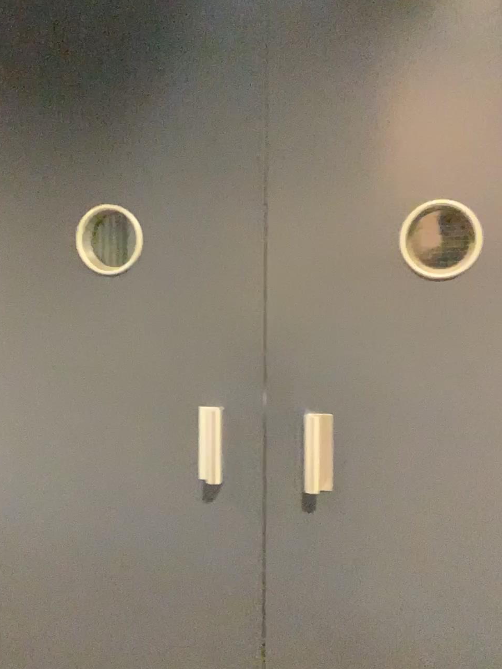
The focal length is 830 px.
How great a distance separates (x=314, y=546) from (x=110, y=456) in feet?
2.01

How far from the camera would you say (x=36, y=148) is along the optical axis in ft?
7.57

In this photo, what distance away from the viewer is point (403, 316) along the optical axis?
2084 mm

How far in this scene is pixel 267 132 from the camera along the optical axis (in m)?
2.13

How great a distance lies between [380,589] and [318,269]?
84 cm

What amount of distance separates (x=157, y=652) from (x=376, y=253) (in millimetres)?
1261

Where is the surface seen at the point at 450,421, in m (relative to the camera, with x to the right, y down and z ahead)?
(0.50, 0.22, 2.08)

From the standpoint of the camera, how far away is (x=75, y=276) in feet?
7.56

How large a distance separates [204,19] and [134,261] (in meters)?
0.66

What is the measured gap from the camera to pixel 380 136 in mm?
2061

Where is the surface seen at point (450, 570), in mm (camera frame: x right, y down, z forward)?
(502, 592, 2105)

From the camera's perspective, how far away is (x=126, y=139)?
7.33 feet

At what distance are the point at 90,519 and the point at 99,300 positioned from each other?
62 centimetres

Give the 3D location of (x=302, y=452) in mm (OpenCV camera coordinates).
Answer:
(133, 308, 2173)

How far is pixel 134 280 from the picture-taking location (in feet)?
7.42

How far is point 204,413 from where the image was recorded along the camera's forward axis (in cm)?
222

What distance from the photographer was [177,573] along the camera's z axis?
7.56 feet
